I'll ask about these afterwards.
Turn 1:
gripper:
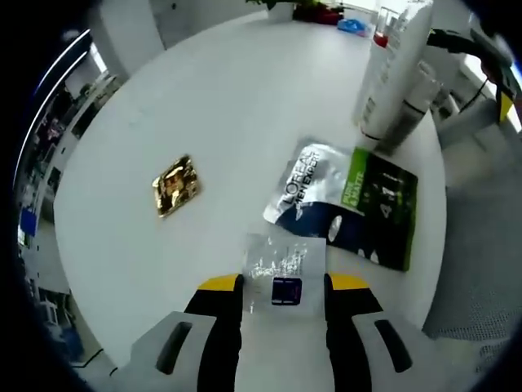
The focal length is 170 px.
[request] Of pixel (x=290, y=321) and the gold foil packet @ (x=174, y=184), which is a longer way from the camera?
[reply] Of the pair pixel (x=290, y=321) and the gold foil packet @ (x=174, y=184), the one farther out is the gold foil packet @ (x=174, y=184).
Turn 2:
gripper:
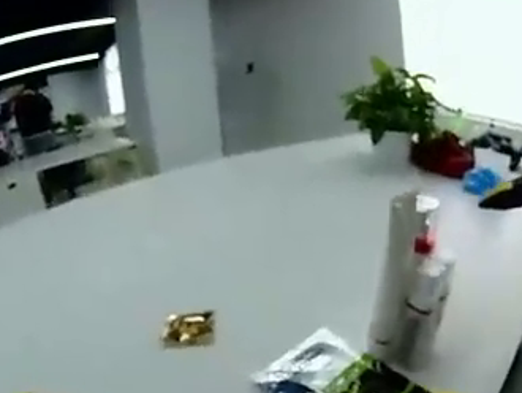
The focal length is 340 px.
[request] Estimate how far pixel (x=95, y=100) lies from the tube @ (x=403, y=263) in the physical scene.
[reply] Taking depth into account, the tube @ (x=403, y=263) and pixel (x=95, y=100) are 532.0 centimeters apart.
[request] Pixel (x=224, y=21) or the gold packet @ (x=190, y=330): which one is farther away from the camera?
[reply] Of the pair pixel (x=224, y=21) and the gold packet @ (x=190, y=330), the one farther out is pixel (x=224, y=21).
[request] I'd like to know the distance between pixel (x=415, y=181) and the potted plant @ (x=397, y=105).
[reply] The 3D distance between pixel (x=415, y=181) and the potted plant @ (x=397, y=105) comes to 27.5 centimeters.
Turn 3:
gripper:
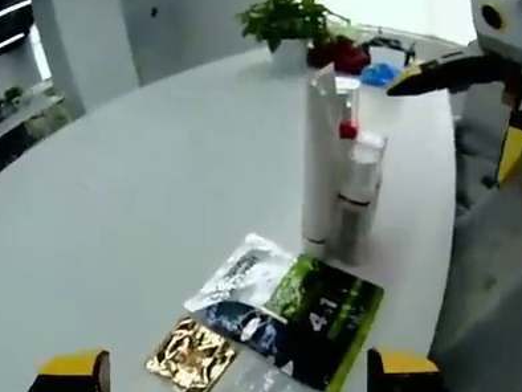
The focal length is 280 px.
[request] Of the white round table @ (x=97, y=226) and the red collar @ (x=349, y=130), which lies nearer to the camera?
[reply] In the comparison between the white round table @ (x=97, y=226) and the red collar @ (x=349, y=130), the closer to the camera is the red collar.
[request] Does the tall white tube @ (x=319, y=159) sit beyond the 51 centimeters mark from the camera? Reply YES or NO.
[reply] NO.
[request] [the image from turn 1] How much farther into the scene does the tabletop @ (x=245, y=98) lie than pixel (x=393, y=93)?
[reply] Along the viewing axis, the tabletop @ (x=245, y=98) lies beyond pixel (x=393, y=93) by 13.5 centimeters.
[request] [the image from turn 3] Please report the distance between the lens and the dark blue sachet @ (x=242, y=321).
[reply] The dark blue sachet @ (x=242, y=321) appears at a camera distance of 23.3 centimeters.
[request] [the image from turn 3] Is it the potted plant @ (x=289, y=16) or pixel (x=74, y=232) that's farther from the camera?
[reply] Of the potted plant @ (x=289, y=16) and pixel (x=74, y=232), the camera is farther from the potted plant @ (x=289, y=16).
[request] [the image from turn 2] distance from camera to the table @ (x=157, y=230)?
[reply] Measured from the camera, the table @ (x=157, y=230) is 70.6 centimeters away.
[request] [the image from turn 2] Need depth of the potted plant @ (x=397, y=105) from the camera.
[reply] The potted plant @ (x=397, y=105) is at a depth of 105.5 centimeters.
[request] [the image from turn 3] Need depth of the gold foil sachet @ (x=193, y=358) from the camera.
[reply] The gold foil sachet @ (x=193, y=358) appears at a camera distance of 20.6 centimeters.
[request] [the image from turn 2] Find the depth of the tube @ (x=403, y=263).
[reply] The tube @ (x=403, y=263) sits 28.1 centimeters from the camera.
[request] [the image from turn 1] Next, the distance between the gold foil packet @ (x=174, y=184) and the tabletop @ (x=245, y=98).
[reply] In the real scene, the gold foil packet @ (x=174, y=184) and the tabletop @ (x=245, y=98) are separated by 16.5 centimeters, point to point.
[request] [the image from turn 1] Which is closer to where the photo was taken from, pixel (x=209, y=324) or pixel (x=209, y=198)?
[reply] Between pixel (x=209, y=324) and pixel (x=209, y=198), the one that comes first in depth is pixel (x=209, y=324).
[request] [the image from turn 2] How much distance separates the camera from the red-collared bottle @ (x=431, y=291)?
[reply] The red-collared bottle @ (x=431, y=291) is at a depth of 27.4 centimeters.
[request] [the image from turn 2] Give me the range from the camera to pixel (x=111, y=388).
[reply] The camera sees pixel (x=111, y=388) at a depth of 29.1 centimeters.
